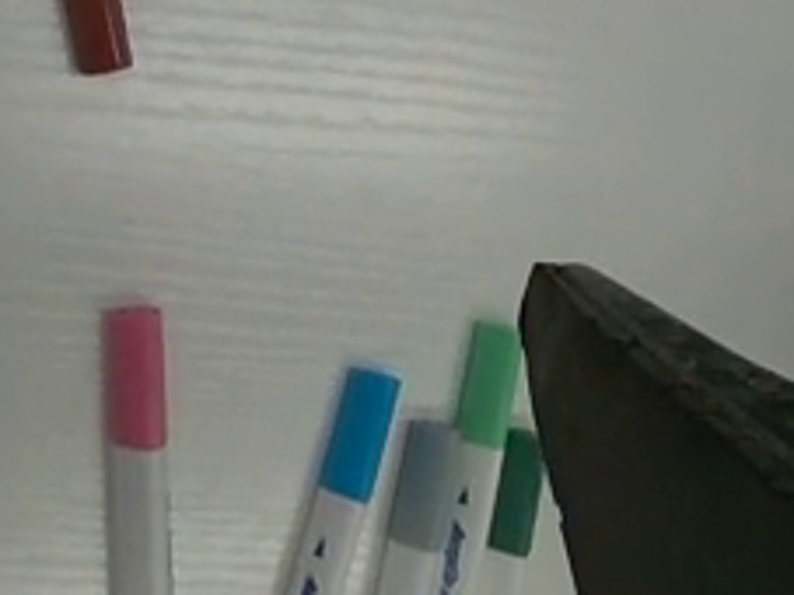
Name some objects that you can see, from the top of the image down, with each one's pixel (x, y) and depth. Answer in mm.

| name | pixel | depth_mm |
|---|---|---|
| red marker cap | [131, 337] | 304 |
| green marker cap | [487, 397] | 340 |
| blue marker cap | [365, 407] | 328 |
| green marker cap | [515, 519] | 345 |

